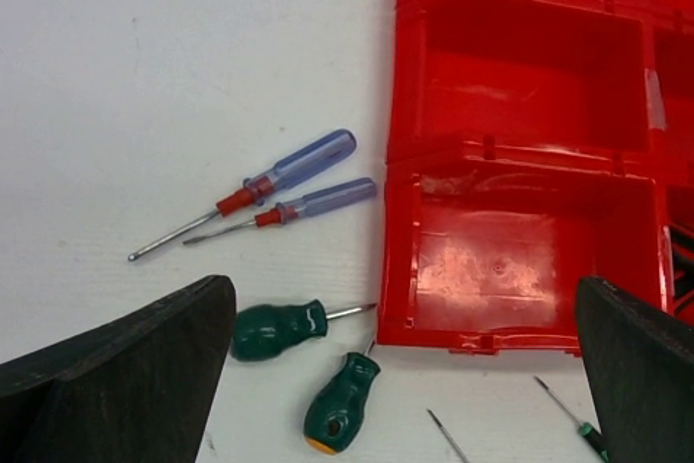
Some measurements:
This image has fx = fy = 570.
From the camera's viewpoint, would 'go left of the slim screwdriver at (589, 437)' be a good hint for finding the round green knob-handled screwdriver at (335, 418)? yes
A stop to keep the round green knob-handled screwdriver at (335, 418) from being shoved away by the gripper should go on which side of the round green knob-handled screwdriver at (335, 418), left or right, in the camera's view? left
To push the slim screwdriver at (589, 437) aside, should the gripper travel along the left or right part of the frame? right
